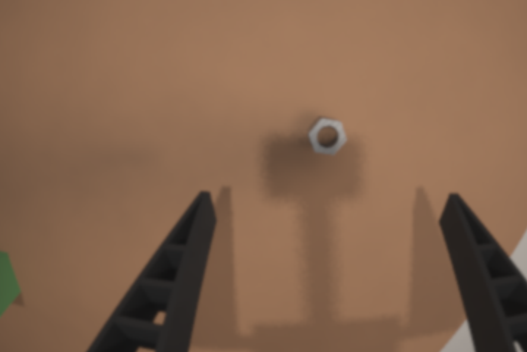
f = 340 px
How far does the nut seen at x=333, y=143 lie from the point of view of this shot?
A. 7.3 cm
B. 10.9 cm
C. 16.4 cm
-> C.
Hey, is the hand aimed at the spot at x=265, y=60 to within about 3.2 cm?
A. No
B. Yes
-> A.
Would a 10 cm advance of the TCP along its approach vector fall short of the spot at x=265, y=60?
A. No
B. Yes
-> A.
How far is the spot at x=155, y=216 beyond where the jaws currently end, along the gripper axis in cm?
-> 2.0 cm.
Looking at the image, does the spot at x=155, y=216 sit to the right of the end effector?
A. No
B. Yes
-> A.
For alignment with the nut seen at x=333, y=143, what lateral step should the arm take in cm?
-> Right by 0.3 cm.
